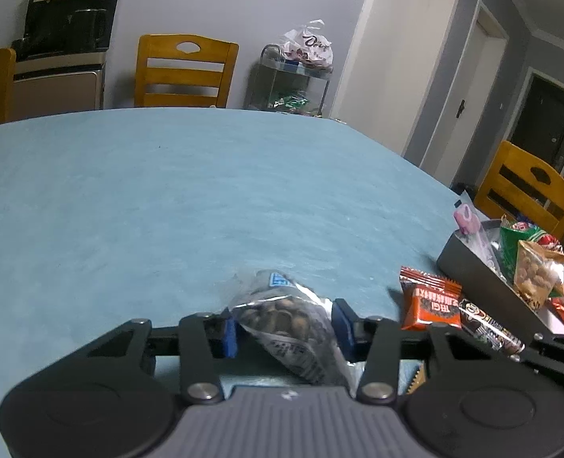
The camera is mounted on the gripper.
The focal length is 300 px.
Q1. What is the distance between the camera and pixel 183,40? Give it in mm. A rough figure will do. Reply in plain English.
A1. Maybe 936 mm.

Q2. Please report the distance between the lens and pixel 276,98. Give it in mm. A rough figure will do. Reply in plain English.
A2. Pixel 276,98 sits about 1319 mm away.

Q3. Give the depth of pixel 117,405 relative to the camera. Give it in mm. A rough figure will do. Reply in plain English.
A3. 49 mm or so.

